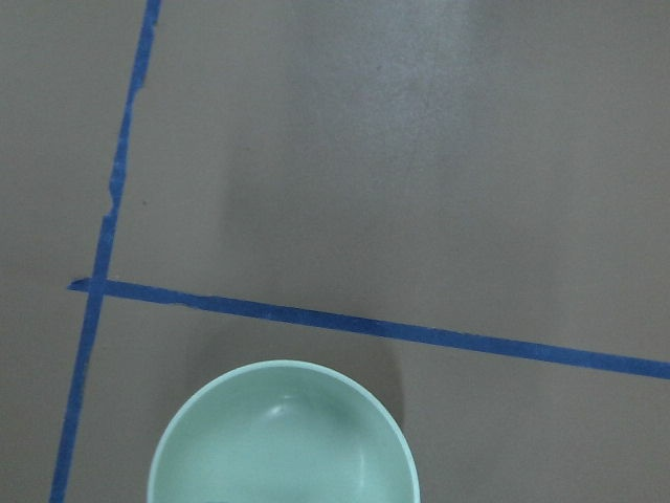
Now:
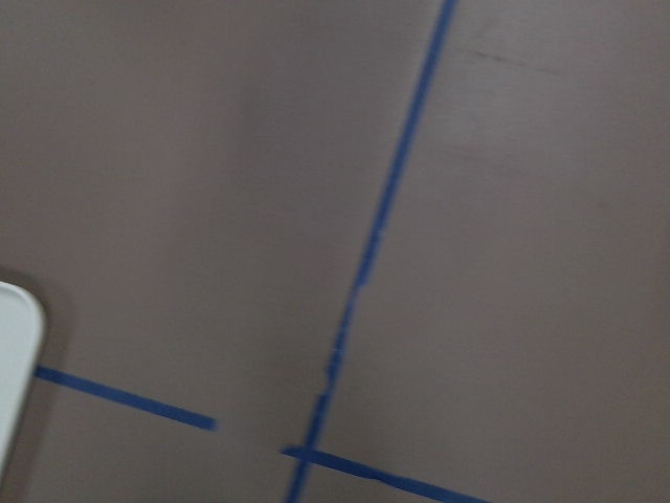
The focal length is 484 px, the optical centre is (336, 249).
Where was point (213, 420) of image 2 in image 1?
out of view
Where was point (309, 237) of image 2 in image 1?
[71, 41]
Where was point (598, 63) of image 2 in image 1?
out of view
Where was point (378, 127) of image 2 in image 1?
out of view
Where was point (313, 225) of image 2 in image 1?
[74, 28]
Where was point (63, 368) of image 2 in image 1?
out of view
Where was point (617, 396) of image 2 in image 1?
[431, 169]
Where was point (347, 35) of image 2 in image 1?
out of view
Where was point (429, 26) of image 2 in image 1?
out of view
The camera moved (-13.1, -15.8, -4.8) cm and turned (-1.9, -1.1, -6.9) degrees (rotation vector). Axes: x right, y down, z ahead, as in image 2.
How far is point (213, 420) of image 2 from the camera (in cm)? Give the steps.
Match in image 1: out of view, so can't triangulate
Estimated depth ≈ 36.3 cm
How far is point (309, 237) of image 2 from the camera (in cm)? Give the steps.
Match in image 1: (71, 41)
Lens distortion: small
With the camera's turn undone = (71, 41) rotated by (1.9, 1.1, 6.9) degrees = (107, -6)
Disparity in y = -6 − 237 = -243 px
Pixels from centre = -6 − 249 = -255 px
Depth = (focal length × move down − pixels from centre × move ahead) ÷ disparity = (484 × (-15.8) − (-255) × (-4.8)) ÷ (-243) = (-7647.2 − 1224) ÷ (-243) = -8871.2 ÷ (-243) = 36.5 cm
